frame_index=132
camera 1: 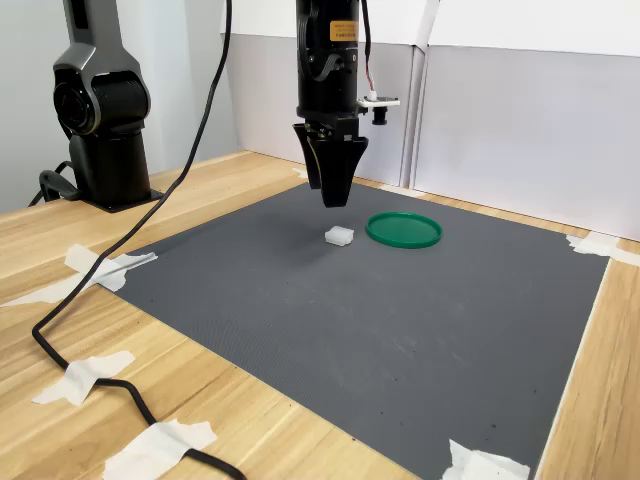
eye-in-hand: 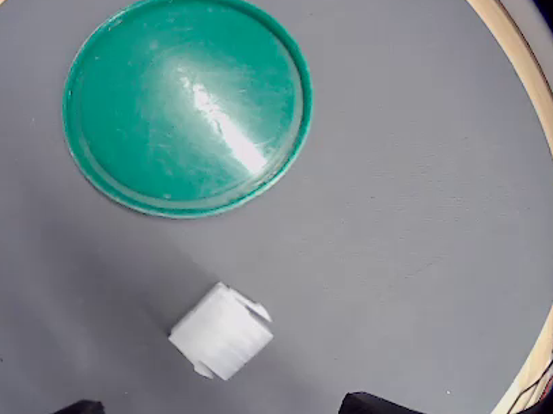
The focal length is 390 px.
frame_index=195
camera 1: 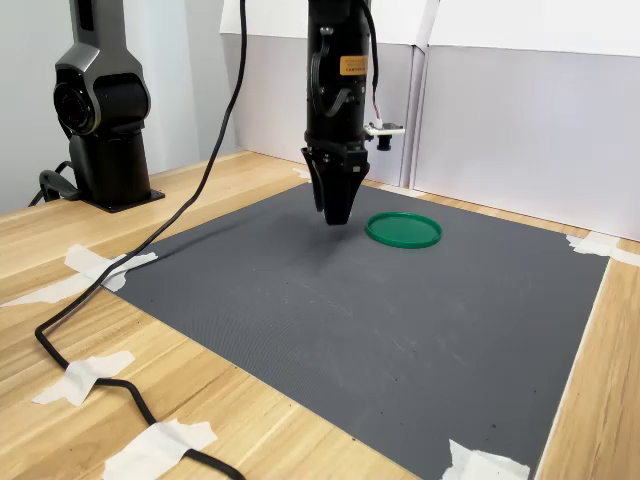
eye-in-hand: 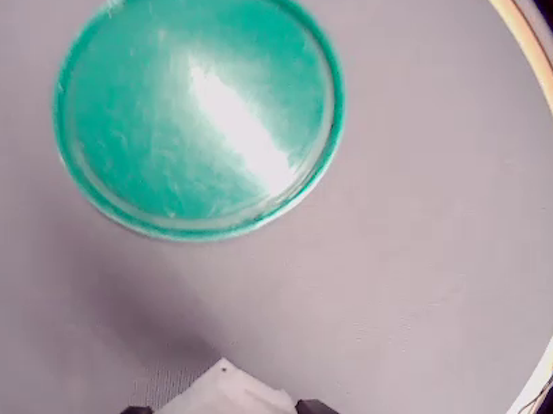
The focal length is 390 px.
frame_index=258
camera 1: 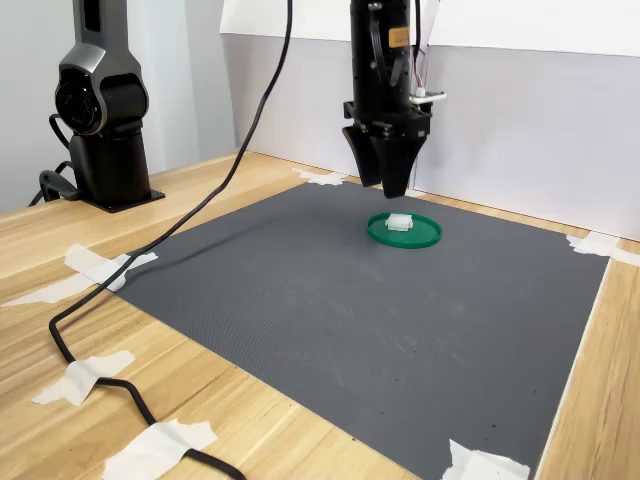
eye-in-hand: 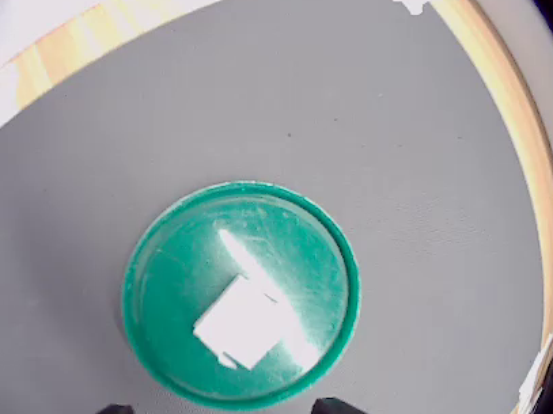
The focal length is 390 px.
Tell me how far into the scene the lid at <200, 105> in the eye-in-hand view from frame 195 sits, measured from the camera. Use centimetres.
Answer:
Somewhere near 10.3 cm.
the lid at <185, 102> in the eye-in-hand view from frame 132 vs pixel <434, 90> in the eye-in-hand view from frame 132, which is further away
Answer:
My answer is pixel <434, 90> in the eye-in-hand view from frame 132.
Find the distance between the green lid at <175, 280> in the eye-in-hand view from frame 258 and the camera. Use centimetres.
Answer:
I'd estimate 12.8 cm.
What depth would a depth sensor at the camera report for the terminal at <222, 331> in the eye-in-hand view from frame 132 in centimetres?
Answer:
The terminal at <222, 331> in the eye-in-hand view from frame 132 sits about 11.3 cm away.
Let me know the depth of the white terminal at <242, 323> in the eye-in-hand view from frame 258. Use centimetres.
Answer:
I'd say 12.8 cm.
